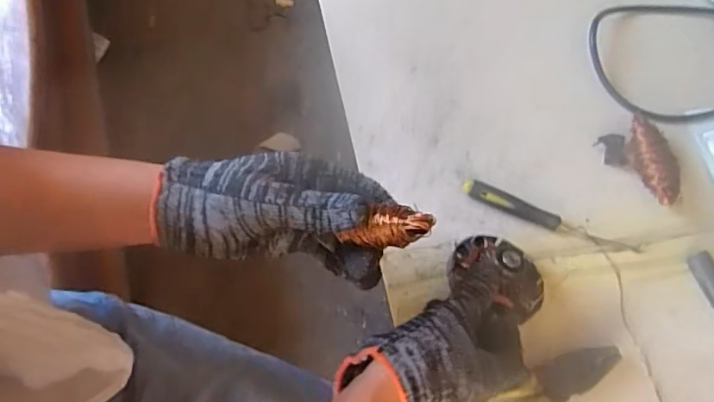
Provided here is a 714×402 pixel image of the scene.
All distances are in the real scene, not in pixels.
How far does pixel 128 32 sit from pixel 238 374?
75.0 centimetres

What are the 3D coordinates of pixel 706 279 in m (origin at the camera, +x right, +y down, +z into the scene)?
(0.294, 0.066, 0.464)

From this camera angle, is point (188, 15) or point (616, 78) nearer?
point (616, 78)

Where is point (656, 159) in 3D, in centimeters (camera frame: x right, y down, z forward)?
(25.6, -3.6, 47.1)

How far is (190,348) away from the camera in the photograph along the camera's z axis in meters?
0.465

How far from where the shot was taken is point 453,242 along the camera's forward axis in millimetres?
473

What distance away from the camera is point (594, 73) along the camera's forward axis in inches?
20.26

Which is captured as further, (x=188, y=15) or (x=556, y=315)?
(x=188, y=15)

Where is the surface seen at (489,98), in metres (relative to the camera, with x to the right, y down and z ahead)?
(0.122, -0.094, 0.508)

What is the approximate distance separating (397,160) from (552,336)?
7.82 inches

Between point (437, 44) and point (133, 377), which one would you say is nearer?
point (133, 377)

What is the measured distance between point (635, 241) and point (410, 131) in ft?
0.717

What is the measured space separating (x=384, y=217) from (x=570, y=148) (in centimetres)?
24.8

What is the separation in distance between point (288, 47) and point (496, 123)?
64.0 centimetres

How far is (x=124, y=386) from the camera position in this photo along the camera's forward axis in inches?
16.59

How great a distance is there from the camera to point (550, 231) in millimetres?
477

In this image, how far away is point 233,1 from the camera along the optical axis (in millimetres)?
1020

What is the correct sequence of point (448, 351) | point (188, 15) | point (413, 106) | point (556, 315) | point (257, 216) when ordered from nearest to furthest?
1. point (257, 216)
2. point (448, 351)
3. point (556, 315)
4. point (413, 106)
5. point (188, 15)

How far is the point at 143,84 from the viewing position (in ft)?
3.357

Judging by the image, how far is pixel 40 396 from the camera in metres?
0.388

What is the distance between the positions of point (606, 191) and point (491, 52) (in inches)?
6.51

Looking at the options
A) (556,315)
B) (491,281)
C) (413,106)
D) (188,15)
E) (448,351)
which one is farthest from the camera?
(188,15)

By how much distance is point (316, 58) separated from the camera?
1054 millimetres
